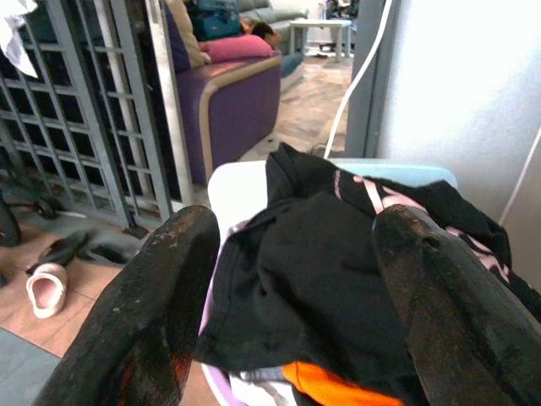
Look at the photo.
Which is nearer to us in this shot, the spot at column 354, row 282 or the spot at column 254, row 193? The spot at column 354, row 282 sits closer.
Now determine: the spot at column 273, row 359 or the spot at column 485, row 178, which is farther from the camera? The spot at column 485, row 178 is deeper.
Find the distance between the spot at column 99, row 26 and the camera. 98.7 cm from the camera.
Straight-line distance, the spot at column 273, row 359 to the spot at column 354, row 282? Roughly 8.3 cm.
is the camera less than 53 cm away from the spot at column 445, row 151 no
